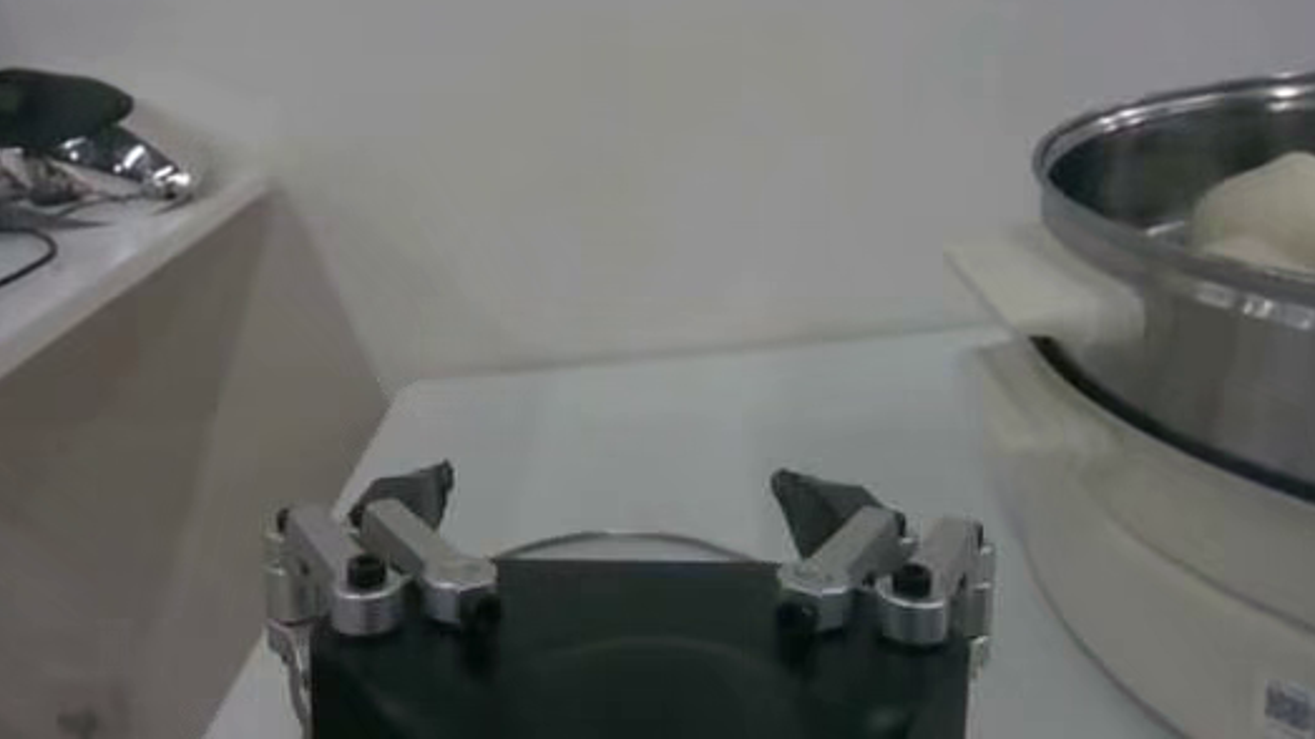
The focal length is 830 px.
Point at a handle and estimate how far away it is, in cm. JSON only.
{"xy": [1042, 290], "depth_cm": 31.2}
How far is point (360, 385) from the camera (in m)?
0.757
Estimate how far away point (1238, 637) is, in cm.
29.7
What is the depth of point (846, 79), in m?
0.597
